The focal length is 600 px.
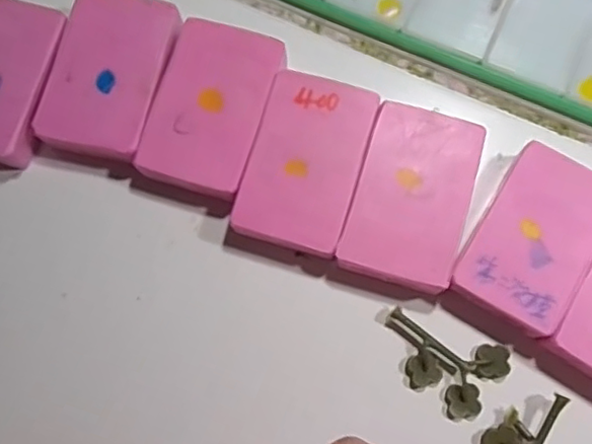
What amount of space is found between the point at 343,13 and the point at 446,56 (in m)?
0.051

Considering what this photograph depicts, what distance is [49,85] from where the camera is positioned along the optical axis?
0.840 ft

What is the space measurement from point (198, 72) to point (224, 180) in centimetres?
4.9

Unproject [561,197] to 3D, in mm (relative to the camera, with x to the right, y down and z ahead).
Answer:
(106, -10, 237)

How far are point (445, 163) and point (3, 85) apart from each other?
0.185m

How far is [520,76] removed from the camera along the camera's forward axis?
0.259 metres

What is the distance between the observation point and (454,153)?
0.243 m

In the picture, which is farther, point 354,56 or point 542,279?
point 354,56

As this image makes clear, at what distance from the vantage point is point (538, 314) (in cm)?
22.5

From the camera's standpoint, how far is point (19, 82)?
0.257 m

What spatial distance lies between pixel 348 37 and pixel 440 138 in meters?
0.070

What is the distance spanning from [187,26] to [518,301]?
178mm

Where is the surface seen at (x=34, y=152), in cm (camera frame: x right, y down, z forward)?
(-11.3, -3.0, 26.8)

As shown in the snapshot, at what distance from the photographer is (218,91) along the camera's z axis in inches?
9.94

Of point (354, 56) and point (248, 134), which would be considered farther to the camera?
point (354, 56)

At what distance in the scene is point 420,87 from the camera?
0.267 m

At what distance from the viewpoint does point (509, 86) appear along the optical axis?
0.860ft

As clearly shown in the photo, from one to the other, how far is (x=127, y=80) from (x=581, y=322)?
0.205 meters

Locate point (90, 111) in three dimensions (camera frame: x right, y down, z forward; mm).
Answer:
(-84, -46, 253)

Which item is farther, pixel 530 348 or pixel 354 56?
pixel 354 56

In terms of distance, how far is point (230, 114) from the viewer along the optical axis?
0.250m
